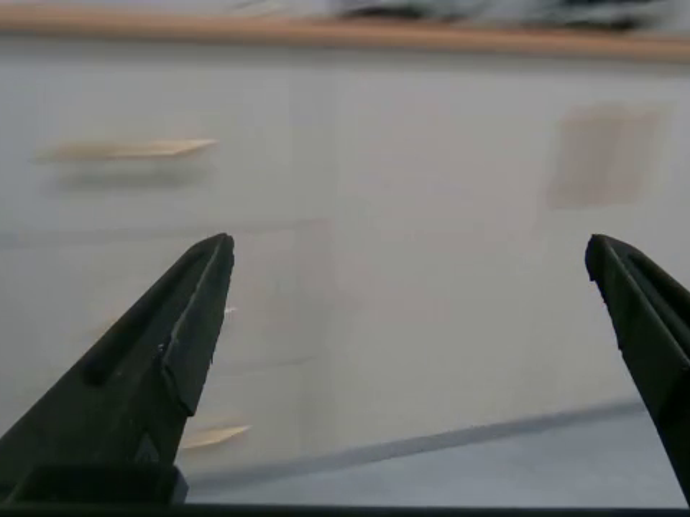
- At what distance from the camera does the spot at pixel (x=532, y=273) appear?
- 833 mm
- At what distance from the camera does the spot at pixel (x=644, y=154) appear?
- 753 mm
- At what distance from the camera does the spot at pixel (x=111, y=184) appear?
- 585 mm
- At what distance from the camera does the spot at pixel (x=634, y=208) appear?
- 808 mm
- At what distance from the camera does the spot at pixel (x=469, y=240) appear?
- 761 mm
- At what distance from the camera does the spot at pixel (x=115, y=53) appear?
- 519 mm
